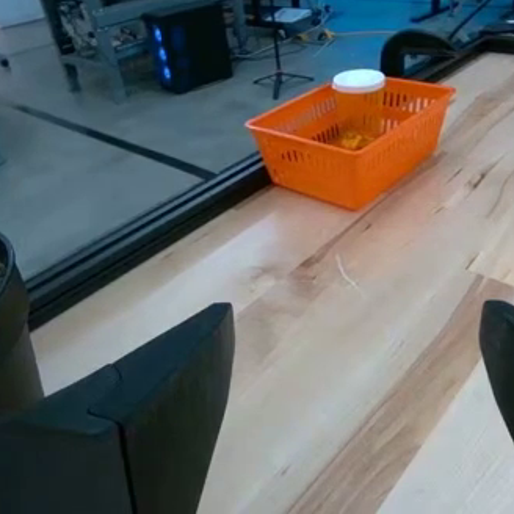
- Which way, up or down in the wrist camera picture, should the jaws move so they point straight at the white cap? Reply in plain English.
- I'd say up.
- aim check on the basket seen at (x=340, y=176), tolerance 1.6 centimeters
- nope
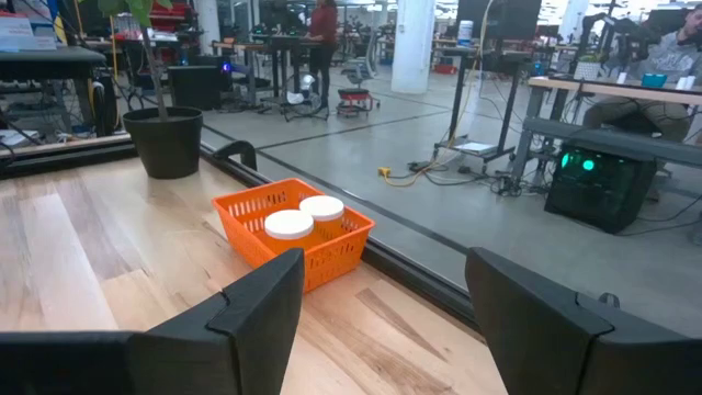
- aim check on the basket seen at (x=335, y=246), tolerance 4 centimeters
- nope
